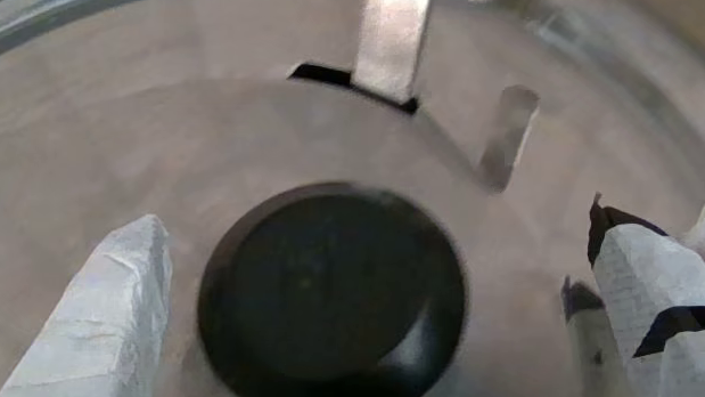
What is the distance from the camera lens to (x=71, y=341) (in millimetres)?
92

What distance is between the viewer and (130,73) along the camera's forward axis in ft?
0.605

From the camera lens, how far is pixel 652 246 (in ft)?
0.369

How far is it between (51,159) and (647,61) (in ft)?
0.448

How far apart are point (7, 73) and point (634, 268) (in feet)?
0.517

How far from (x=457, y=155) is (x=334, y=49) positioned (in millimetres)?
43

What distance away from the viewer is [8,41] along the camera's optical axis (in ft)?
0.628

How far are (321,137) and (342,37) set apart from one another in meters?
0.031

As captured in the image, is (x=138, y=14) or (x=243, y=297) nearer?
(x=243, y=297)

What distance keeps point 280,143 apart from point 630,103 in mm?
77

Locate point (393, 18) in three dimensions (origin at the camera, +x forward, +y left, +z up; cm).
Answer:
(16.4, -0.9, 3.9)

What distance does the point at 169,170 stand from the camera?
0.167m

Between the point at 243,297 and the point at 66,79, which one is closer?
the point at 243,297

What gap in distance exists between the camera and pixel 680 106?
0.157m

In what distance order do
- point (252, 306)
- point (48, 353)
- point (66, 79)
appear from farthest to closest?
point (66, 79)
point (252, 306)
point (48, 353)

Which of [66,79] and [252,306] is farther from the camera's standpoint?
[66,79]

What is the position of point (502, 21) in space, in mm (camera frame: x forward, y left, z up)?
(178, -35, 41)

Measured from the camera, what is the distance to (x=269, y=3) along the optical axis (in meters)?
0.191

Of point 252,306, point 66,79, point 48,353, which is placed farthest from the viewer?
point 66,79

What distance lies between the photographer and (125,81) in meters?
0.183

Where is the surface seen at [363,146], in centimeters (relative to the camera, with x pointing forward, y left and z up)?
(16.5, -0.2, 1.1)

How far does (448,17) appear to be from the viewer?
0.594 feet

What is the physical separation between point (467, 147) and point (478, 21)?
0.115 ft
